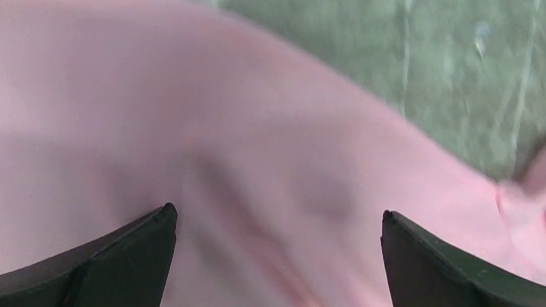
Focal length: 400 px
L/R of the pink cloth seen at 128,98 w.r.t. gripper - Left.
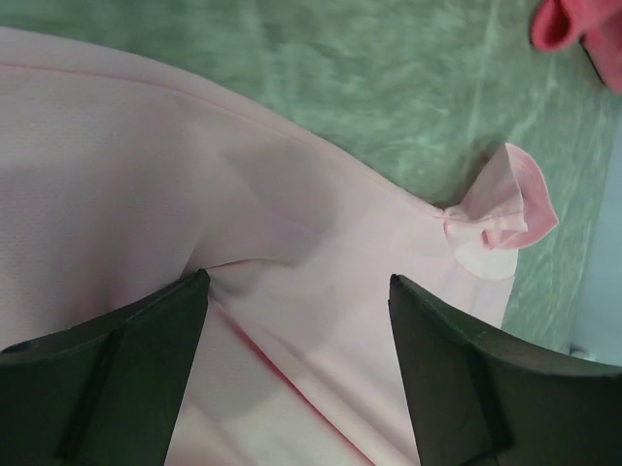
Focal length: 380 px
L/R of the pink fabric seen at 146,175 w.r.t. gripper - Left.
